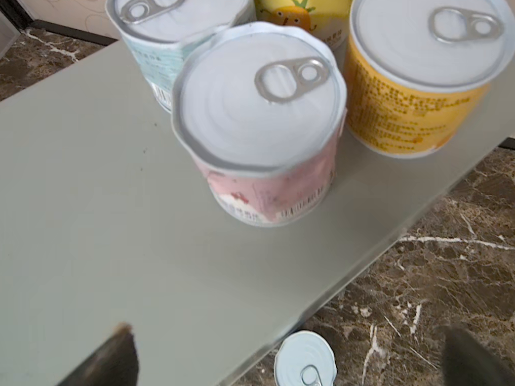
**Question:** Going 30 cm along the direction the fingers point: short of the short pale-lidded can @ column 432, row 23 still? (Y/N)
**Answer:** N

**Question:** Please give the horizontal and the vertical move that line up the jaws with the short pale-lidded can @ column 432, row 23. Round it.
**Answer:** 7 cm to the right; 7 cm up

